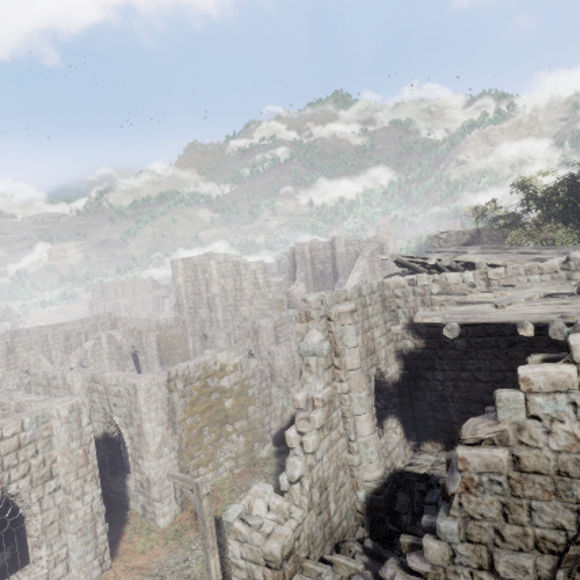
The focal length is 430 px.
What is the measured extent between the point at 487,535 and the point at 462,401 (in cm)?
1031

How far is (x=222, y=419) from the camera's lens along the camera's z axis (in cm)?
2177

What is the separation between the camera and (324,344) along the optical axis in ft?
41.0

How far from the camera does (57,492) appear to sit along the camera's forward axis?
48.5 ft

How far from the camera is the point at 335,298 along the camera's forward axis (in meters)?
13.7

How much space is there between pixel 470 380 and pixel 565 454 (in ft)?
34.5

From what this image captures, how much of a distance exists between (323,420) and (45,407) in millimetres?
9882

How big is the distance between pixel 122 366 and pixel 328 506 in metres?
28.6

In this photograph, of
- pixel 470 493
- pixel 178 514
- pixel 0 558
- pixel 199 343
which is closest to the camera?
pixel 470 493

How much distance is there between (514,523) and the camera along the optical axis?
7.35 meters

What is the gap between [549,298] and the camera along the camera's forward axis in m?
11.8

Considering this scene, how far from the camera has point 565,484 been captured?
698 cm

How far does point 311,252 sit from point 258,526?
126ft

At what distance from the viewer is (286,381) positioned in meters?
26.3

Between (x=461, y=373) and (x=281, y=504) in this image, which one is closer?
(x=281, y=504)

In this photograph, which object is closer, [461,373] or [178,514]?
[461,373]

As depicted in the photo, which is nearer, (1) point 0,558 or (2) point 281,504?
(2) point 281,504

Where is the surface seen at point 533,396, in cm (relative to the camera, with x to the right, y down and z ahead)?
(364, 159, 700)

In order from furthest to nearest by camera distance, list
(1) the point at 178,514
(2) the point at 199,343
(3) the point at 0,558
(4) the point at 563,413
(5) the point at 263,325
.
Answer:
(2) the point at 199,343 > (5) the point at 263,325 > (1) the point at 178,514 > (3) the point at 0,558 > (4) the point at 563,413

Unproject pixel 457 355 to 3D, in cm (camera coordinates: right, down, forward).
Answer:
(624, 245, 1714)

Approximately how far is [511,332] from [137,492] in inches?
664

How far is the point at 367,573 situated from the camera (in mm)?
9374

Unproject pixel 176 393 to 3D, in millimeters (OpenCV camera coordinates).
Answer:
(-5185, 4675, 19586)
